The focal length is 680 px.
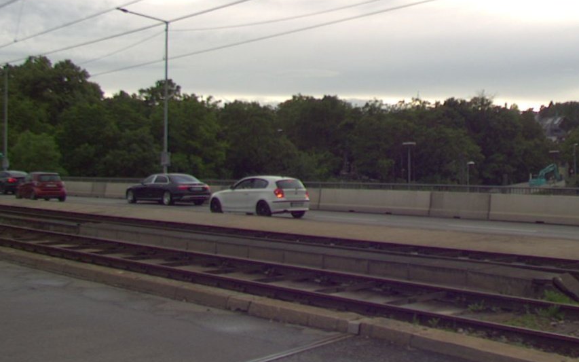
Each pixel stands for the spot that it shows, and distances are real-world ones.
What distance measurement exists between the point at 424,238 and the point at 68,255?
9.10 metres

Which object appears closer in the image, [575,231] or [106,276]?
[106,276]

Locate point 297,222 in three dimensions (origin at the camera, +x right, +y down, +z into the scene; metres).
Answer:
(0.32, 1.27, 21.61)

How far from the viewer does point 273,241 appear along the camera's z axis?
17.0 m

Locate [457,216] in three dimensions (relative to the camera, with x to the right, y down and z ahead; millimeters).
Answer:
(6094, 1262, 23953)

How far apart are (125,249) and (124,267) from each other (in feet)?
8.76

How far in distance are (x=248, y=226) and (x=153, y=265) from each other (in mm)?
8017

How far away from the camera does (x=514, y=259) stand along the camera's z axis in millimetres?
13156

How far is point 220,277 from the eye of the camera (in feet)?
38.6

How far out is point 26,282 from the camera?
1083cm

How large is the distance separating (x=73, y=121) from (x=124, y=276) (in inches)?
2768

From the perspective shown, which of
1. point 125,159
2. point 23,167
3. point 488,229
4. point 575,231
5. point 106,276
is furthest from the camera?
point 125,159

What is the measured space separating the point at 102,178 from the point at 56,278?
67.0 metres

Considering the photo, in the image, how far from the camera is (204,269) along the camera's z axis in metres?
12.3

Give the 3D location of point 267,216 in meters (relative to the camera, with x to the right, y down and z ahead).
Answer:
(-0.65, 1.14, 22.62)

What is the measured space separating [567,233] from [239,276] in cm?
1336

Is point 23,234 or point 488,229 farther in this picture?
point 488,229

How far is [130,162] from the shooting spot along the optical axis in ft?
246

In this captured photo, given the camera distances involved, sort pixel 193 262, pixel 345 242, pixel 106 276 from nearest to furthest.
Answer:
pixel 106 276 → pixel 193 262 → pixel 345 242

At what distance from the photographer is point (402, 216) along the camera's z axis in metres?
25.8

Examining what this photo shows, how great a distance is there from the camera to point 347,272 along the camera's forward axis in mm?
10809

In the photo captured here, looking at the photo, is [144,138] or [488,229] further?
[144,138]

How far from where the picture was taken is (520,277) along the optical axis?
33.6ft
